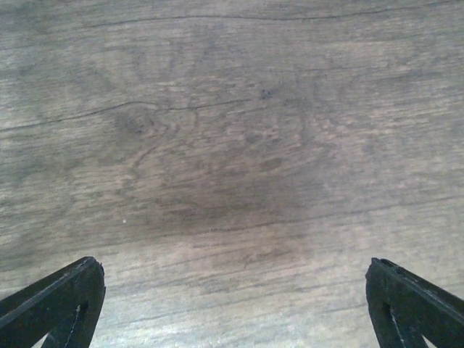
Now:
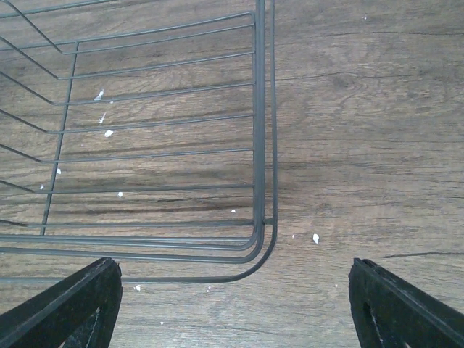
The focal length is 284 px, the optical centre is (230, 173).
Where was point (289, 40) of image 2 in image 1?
[21, 40]
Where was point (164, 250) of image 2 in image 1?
out of view
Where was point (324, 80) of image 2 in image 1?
[99, 122]
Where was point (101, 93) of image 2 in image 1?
out of view
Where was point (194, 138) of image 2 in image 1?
out of view
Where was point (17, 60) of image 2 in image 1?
out of view
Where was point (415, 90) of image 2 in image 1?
[257, 129]
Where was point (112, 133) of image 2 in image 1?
out of view
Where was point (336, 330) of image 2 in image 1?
out of view
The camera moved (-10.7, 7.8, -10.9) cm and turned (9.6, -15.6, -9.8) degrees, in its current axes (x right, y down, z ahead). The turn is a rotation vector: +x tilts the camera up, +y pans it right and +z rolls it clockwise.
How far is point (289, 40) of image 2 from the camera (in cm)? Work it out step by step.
Match in image 1: (21, 40)
Lens distortion: small
Corrected for the turn = (21, 40) rotated by (-9.6, 15.6, 9.8) degrees = (147, 86)
Shift in x = 147 - 289 = -142 px
Pixels from centre = 147 - 230 = -83 px
Depth = (focal length * move right - pixels from centre * move ahead) / shift = (284 * (-10.7) - (-83) * (-10.9)) / (-142) = (-3038.8 - 904.7) / (-142) = -3943.5 / (-142) = 27.8 cm
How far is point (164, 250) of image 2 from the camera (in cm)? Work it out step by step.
Match in image 1: out of view, so can't triangulate
Depth by eye ~ 24.5 cm
